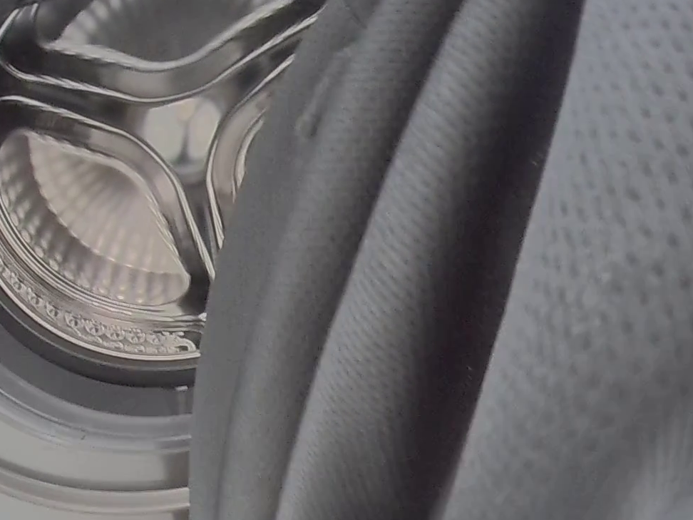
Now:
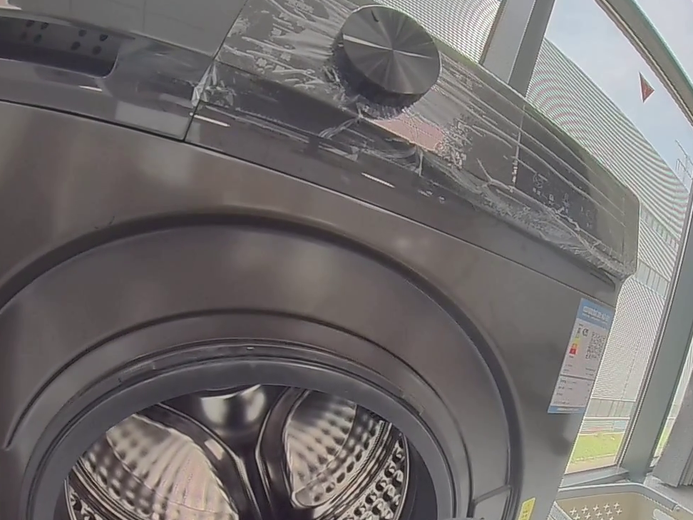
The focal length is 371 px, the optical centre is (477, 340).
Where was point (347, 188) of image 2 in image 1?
out of view
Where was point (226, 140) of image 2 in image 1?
out of view
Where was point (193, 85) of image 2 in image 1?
out of view
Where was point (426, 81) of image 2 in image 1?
out of view
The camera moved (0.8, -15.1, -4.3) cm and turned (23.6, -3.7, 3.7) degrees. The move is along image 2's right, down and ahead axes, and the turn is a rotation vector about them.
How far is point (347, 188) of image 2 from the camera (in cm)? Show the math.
Same point in image 1: out of view, so can't triangulate
Estimated depth ≈ 18.3 cm
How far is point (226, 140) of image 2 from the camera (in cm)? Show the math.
Same point in image 1: out of view, so can't triangulate
Estimated depth ≈ 14.1 cm
